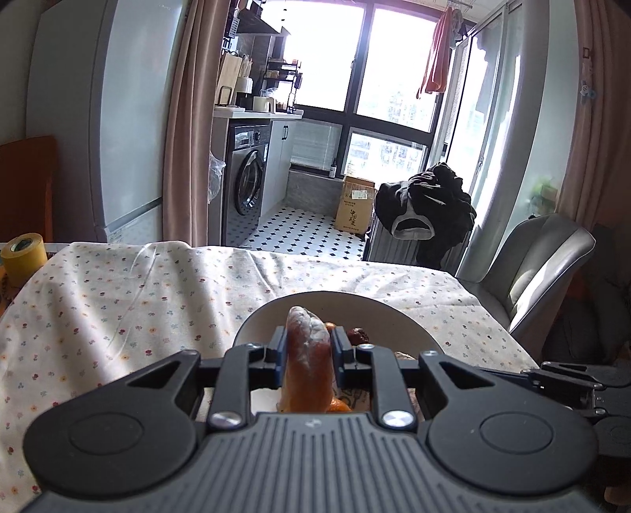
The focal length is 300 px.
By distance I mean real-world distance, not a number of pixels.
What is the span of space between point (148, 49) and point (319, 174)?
219.7cm

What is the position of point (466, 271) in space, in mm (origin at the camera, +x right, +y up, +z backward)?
(728, -38, -1238)

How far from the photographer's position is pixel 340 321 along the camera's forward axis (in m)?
0.320

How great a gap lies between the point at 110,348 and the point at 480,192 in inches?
63.20

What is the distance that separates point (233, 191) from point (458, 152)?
5.111ft

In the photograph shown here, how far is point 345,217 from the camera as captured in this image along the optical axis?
248.7 cm

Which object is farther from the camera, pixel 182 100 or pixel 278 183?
pixel 278 183

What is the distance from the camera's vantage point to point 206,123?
3.452 ft

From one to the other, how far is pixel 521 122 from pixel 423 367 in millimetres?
1316

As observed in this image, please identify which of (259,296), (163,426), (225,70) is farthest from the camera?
(225,70)

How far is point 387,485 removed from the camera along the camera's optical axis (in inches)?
1.54

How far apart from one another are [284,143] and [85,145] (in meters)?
1.889

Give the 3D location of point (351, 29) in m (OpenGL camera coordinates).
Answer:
(0.377, 2.166, -2.054)

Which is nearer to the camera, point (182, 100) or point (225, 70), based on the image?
point (182, 100)

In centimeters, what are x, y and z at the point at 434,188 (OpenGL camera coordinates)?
(50.3, 30.4, -109.8)

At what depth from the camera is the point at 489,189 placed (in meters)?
1.137

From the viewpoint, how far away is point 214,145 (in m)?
1.404

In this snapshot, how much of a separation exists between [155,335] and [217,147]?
1.370 meters

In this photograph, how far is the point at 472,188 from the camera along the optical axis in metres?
1.388

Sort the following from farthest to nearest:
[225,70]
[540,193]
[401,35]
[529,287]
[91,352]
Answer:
[401,35] > [225,70] > [540,193] > [529,287] > [91,352]

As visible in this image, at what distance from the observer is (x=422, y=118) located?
2.303 metres

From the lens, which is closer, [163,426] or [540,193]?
[163,426]

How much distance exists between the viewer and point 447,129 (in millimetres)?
2121
